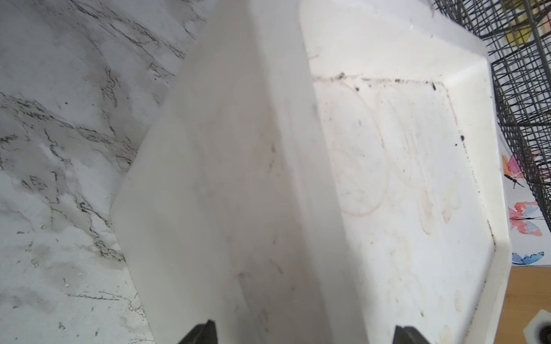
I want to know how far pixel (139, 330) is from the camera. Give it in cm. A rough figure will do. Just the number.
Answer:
25
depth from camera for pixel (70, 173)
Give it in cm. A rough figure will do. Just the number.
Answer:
26
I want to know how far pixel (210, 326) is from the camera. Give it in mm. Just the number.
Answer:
93
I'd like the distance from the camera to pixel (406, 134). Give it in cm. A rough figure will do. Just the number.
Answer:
15
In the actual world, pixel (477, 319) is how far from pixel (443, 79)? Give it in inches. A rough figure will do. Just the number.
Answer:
7
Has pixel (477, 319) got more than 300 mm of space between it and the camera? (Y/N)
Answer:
N
